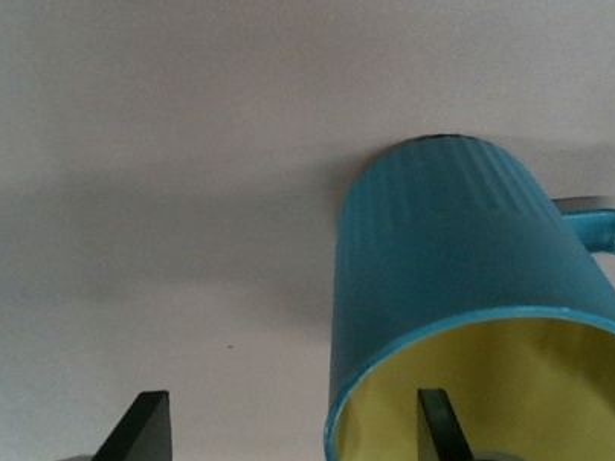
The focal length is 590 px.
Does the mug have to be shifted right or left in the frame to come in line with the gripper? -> Left.
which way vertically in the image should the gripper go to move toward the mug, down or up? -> Up.
